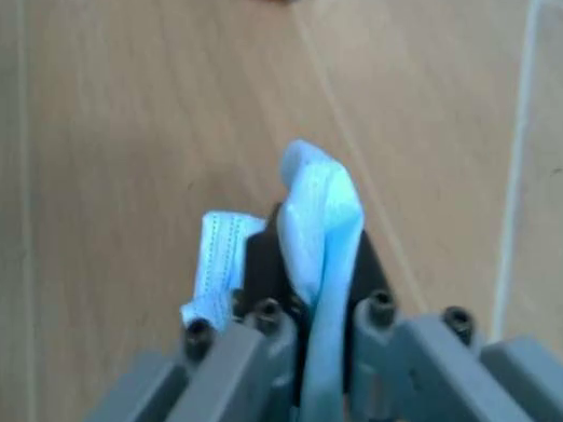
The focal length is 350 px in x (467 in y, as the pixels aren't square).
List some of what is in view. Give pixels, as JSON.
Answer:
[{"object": "pale teal mask", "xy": [319, 218]}]

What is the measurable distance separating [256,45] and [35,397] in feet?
0.53

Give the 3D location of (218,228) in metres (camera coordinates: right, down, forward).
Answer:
(-0.027, 0.006, 0.148)

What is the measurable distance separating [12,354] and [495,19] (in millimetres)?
284

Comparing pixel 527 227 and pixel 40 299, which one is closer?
pixel 40 299

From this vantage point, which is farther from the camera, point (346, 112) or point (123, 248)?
point (346, 112)

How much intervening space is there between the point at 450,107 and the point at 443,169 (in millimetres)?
32

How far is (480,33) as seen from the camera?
214 mm

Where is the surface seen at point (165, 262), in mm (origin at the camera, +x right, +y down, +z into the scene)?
(-50, 17, 146)

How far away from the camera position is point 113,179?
159mm

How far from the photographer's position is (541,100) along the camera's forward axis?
198 mm

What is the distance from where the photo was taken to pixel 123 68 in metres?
0.18

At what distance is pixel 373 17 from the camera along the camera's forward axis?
21.2cm

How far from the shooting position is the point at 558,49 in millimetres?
214

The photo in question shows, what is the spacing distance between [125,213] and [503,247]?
0.17 m

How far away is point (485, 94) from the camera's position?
0.20 metres

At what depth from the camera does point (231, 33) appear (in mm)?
199

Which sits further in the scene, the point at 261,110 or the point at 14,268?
the point at 261,110
